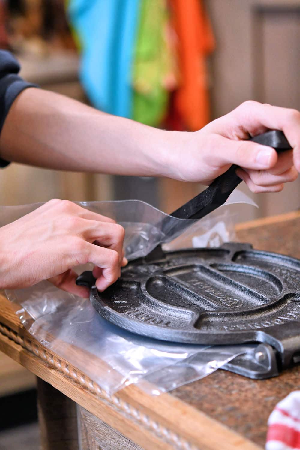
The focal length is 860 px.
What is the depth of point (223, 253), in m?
0.881
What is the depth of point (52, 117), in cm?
96.8
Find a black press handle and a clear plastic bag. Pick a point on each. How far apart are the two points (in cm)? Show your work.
Black press handle: pixel (227, 181), depth ≈ 81.1 cm
Clear plastic bag: pixel (111, 344), depth ≈ 72.2 cm
Offset in the image plane ≈ 17.6 cm
Depth offset = 81.1 - 72.2 = 8.9 cm
Distance = √(offset in the image plane² + depth offset²) = √(17.6² + 8.9²) = 19.7 cm
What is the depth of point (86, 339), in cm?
73.8
